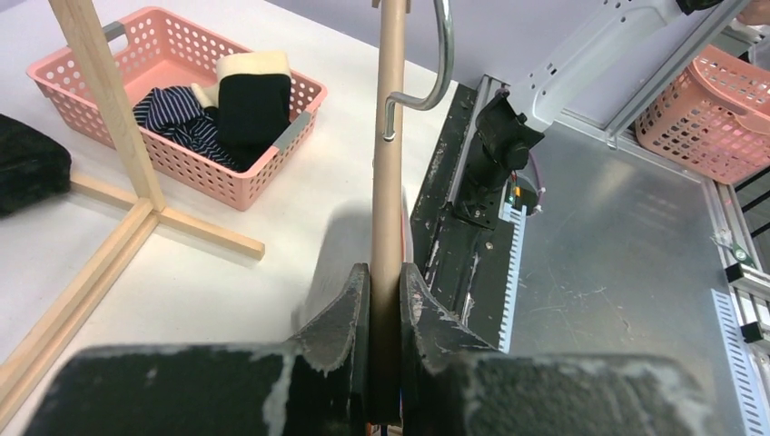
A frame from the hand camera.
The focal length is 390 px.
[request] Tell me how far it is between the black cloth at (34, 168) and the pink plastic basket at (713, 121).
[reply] 104.7 centimetres.
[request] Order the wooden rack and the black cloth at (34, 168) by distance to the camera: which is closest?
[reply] The wooden rack.
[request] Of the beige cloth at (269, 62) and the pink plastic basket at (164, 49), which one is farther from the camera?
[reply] The pink plastic basket.
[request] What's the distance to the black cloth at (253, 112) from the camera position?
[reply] 50.1 centimetres.
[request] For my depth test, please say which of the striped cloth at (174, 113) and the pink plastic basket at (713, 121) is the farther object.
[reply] The pink plastic basket.
